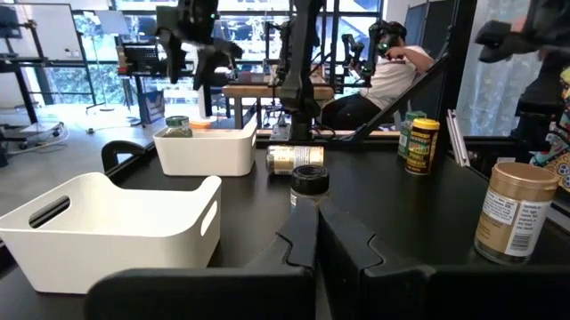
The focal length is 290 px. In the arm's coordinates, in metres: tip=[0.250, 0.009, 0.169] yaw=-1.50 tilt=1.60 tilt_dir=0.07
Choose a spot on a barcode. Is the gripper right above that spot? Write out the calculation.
Barcode: at (521, 239)
Going straight down, the gripper lands: below the image
Gap right in the image ~ 0.257 m
Gap up in the image ~ 0.185 m
Image right, in the arm's axes = (cos(yaw), sin(yaw)) = (cos(-1.50), sin(-1.50)) = (0.071, -0.997)
Image up, in the arm's axes = (-sin(yaw), cos(yaw)) = (0.997, 0.071)
Move = gap right * image right + gap up * image up = 0.257 * (0.071, -0.997) + 0.185 * (0.997, 0.071) = (0.203, -0.243) m
Goal = tip + move = (0.250, 0.009) + (0.203, -0.243) = (0.453, -0.234) m
Distance to move = sqrt(0.203**2 + (-0.243)**2) = 0.317 m
Lined up (within 0.02 m)? 0.317 >= 0.02, so no
